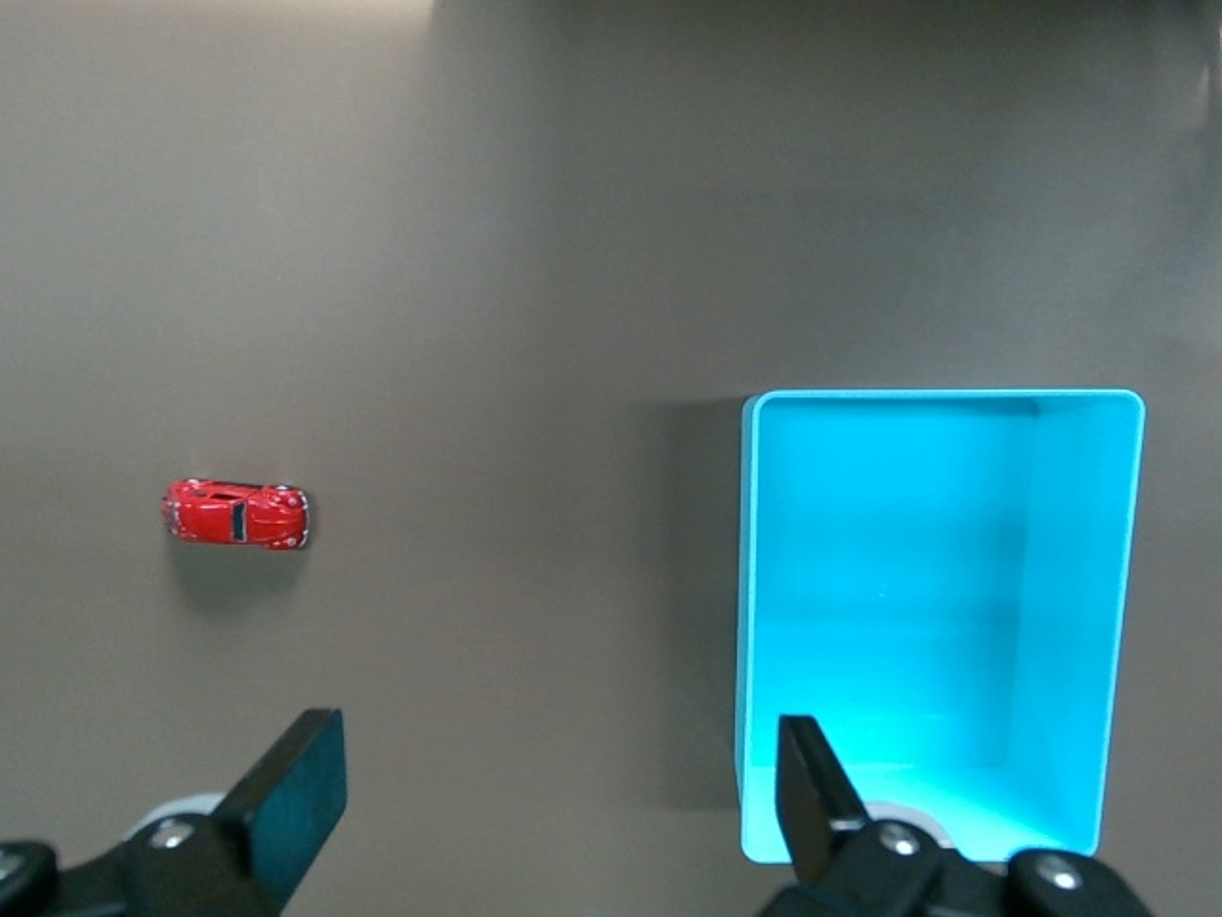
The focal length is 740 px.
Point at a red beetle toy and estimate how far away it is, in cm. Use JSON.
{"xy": [201, 511], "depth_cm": 53.5}
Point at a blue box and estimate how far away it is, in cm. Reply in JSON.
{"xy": [936, 535], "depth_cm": 57.0}
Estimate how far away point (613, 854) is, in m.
0.601
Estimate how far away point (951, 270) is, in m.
0.535
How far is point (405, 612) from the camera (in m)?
0.578
